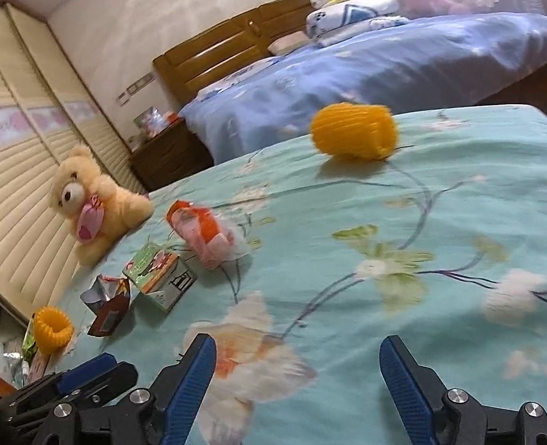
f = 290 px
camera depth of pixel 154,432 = 6.0 centimeters
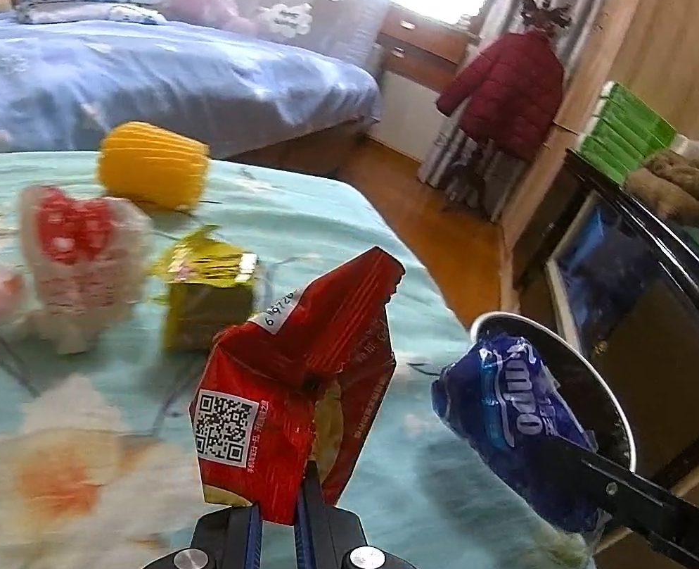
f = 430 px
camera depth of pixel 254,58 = 87.0 centimeters
